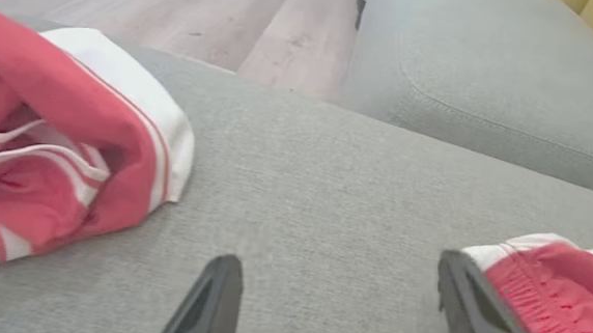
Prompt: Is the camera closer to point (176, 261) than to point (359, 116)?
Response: yes

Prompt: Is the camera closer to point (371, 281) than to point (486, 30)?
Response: yes

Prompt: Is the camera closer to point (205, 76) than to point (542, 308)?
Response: no

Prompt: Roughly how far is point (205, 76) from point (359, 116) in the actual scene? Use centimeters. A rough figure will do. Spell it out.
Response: thirteen centimetres

